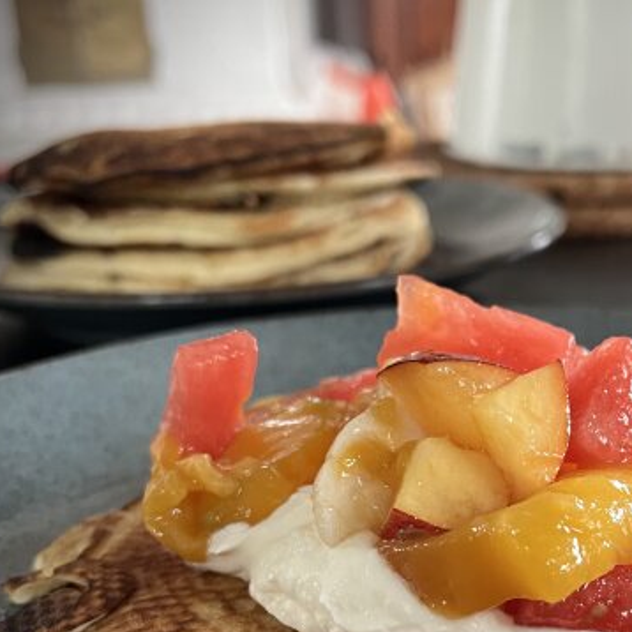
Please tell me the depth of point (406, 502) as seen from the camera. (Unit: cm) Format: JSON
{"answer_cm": 29.0}
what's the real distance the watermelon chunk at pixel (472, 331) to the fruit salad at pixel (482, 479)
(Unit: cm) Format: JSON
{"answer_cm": 3.6}
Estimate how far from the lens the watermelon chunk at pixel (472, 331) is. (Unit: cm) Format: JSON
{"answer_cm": 31.7}
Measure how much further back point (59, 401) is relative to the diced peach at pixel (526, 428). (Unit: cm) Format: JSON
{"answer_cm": 9.0}
